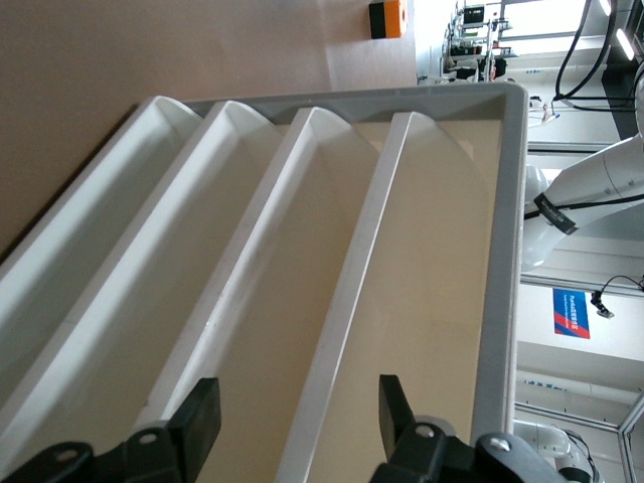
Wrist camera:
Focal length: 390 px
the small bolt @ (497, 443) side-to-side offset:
Right by 5.6 centimeters
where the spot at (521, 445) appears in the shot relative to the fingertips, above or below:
Below
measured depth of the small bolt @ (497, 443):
10.3 centimeters
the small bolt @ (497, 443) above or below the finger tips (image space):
Below
